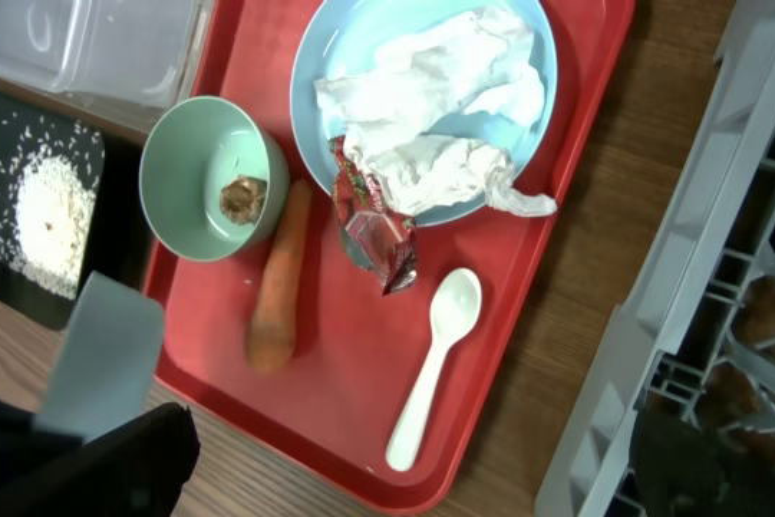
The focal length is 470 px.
[request] Suppose someone mistakenly exchanged the positions of the carrot and the white tissue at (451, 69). Would the white tissue end up on the right or left of the carrot from this camera's view?
[reply] Left
[request] Is the list [the white tissue, the carrot] already sorted by image x from smallest to largest, with x growing rightward?
[reply] No
